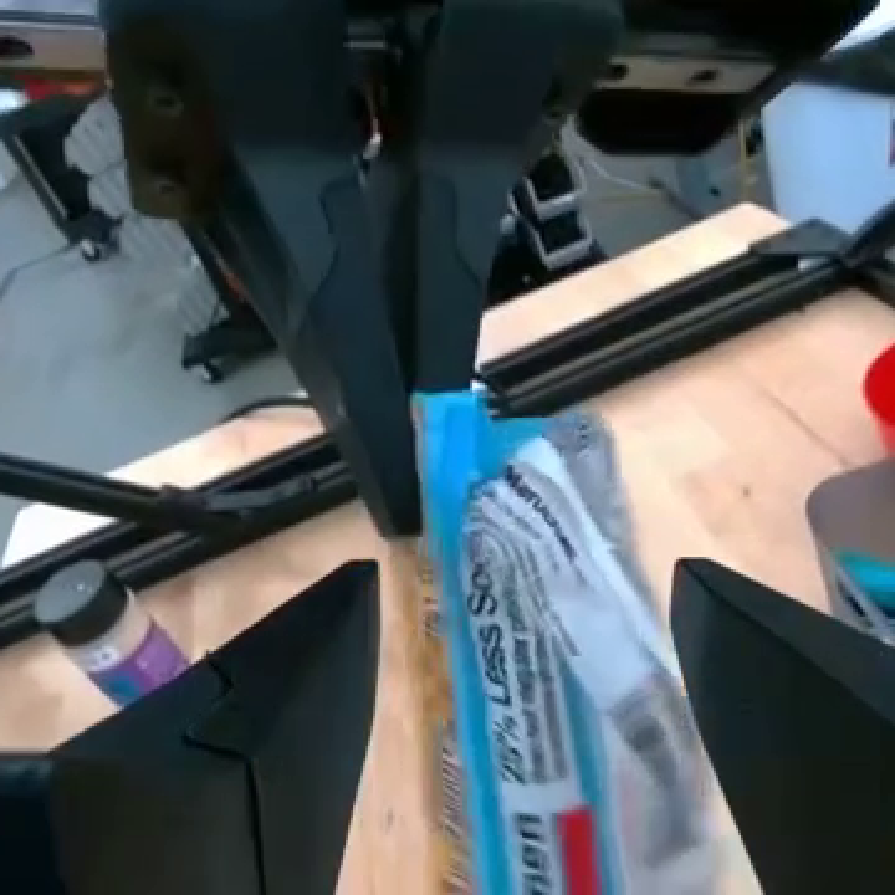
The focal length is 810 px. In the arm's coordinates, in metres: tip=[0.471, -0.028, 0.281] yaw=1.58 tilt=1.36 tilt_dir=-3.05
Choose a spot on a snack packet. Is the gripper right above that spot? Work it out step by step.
Snack packet: pixel (582, 769)
Spot straight below the gripper: (536, 618)
Gap right in the picture ≈ 0.000 m
Gap up in the picture ≈ -0.011 m
Picture right, in the arm's axes = (cos(yaw), sin(yaw)) = (cos(1.58), sin(1.58)) = (-0.009, 1.000)
Picture up, in the arm's axes = (-sin(yaw), cos(yaw)) = (-1.000, -0.009)
Move = gap right × picture right + gap up × picture up = 0.000 × (-0.009, 1.000) + (-0.011) × (-1.000, -0.009) = (0.011, 0.000) m
Target = tip + move = (0.471, -0.028) + (0.011, 0.000) = (0.482, -0.028) m
Length of the move = √(0.011² + 0.000²) = 0.011 m
Lined up (within 0.02 m)? 0.011 < 0.02, so yes
